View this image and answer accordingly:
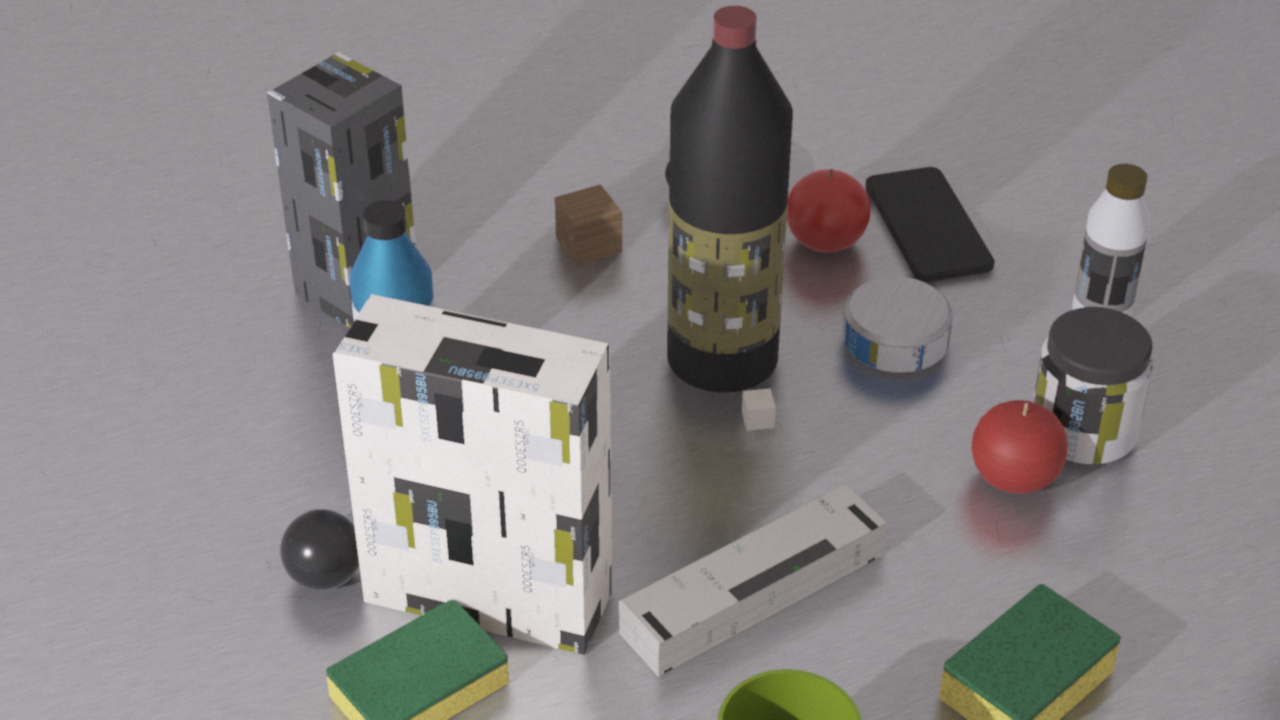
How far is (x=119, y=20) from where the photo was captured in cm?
201.5

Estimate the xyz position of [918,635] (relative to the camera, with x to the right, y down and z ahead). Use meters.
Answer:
(0.191, 0.189, 1.434)

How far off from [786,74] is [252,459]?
0.67 metres

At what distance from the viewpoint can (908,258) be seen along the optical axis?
5.682 feet

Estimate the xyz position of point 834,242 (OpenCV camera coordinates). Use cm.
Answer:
(16.0, -9.6, 171.7)

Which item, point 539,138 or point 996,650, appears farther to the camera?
point 539,138

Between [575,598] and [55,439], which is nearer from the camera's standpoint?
[575,598]

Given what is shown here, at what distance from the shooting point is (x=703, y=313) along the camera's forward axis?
61.83 inches

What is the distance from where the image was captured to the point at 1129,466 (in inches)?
61.35

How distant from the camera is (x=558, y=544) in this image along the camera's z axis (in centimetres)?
135.4

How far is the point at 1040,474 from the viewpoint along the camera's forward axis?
150.1 centimetres

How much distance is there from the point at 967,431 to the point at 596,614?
1.119ft

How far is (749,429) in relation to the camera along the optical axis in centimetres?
158.6

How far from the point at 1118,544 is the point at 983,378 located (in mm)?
193

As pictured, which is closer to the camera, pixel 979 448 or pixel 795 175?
pixel 979 448

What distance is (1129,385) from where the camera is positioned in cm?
150.9

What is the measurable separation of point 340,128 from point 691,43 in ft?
1.74
